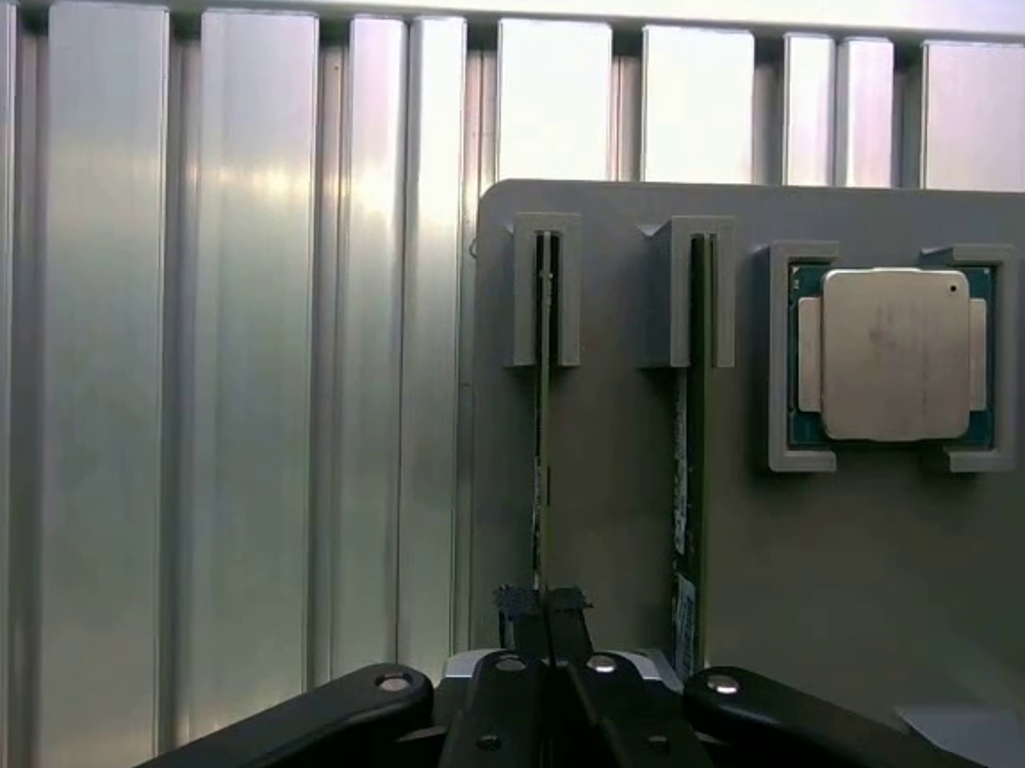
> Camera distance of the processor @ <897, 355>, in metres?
Maybe 0.174 metres.
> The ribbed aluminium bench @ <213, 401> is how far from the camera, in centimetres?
Roughly 18.8 centimetres.
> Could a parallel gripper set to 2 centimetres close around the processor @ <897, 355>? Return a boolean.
False
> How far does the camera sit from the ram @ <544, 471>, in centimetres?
16.7 centimetres, roughly.
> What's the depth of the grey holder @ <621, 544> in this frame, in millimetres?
Looks like 185 millimetres.
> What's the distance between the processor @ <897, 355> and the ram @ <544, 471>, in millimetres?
Straight line: 93 millimetres.
